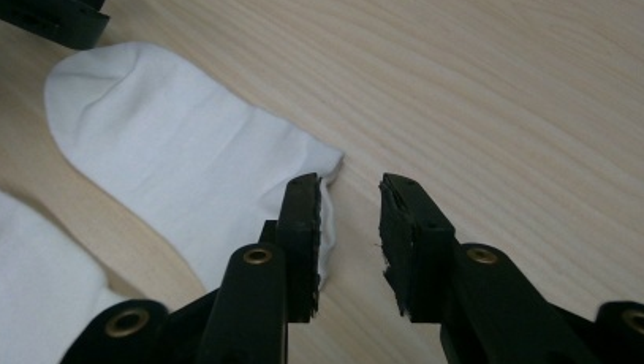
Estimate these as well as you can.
[request] Estimate the camera's range to the spot at 584,92.
[reply] Approximately 19.2 cm.
[request] What's the z-distance of the spot at 383,113 from the camera?
[reply] 18.8 cm.
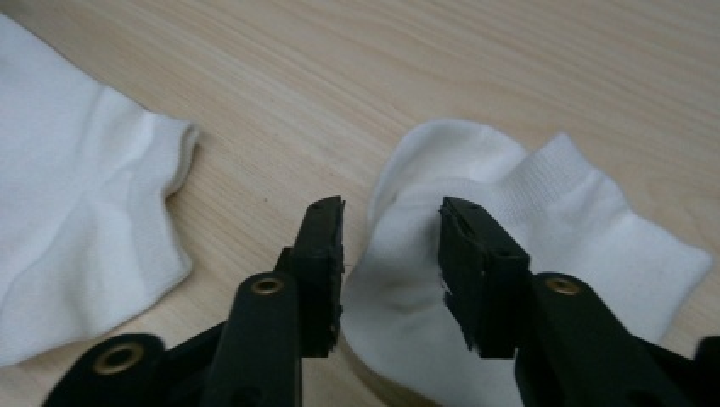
[request] Estimate the camera's range to the spot at 607,292.
[reply] Approximately 11.5 cm.
[request] What's the z-distance of the spot at 440,51 from the camera?
[reply] 17.3 cm.
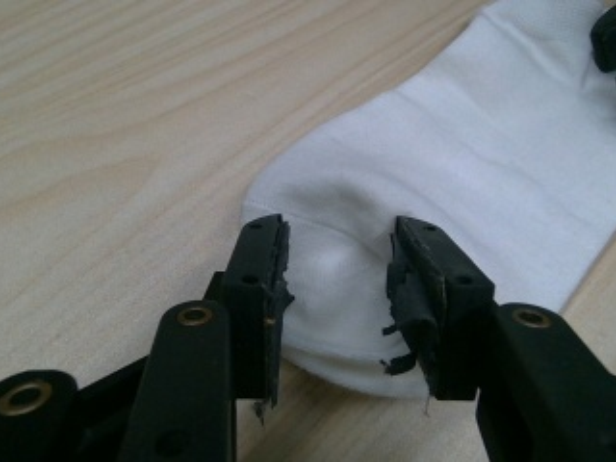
[request] Estimate the camera's range to the spot at 74,149.
[reply] Approximately 12.7 cm.
[request] What's the z-distance of the spot at 310,276 from the camera?
[reply] 9.8 cm.
